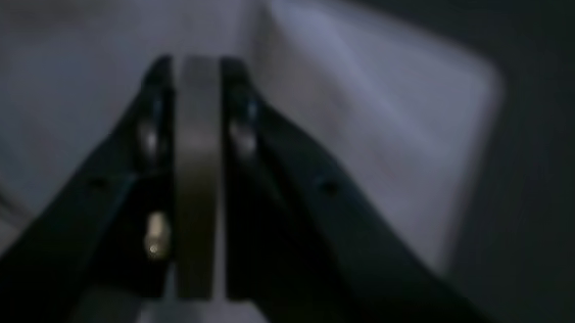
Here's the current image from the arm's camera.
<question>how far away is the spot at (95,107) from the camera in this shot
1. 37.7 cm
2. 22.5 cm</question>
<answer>2. 22.5 cm</answer>
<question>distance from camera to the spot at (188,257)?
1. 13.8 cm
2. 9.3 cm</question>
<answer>2. 9.3 cm</answer>
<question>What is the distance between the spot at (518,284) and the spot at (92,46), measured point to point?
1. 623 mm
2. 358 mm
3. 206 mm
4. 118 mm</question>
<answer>3. 206 mm</answer>
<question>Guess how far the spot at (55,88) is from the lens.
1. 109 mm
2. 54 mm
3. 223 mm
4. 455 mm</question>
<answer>3. 223 mm</answer>
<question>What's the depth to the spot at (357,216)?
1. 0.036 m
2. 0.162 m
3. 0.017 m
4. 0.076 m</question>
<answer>4. 0.076 m</answer>
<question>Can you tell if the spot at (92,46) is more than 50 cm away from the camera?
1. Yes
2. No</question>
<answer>2. No</answer>
